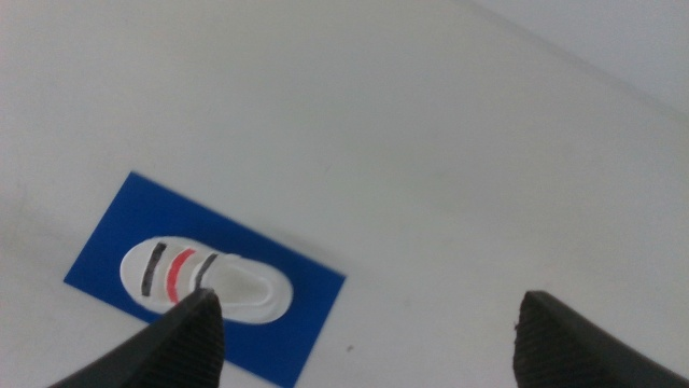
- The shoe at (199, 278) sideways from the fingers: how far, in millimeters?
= left by 119
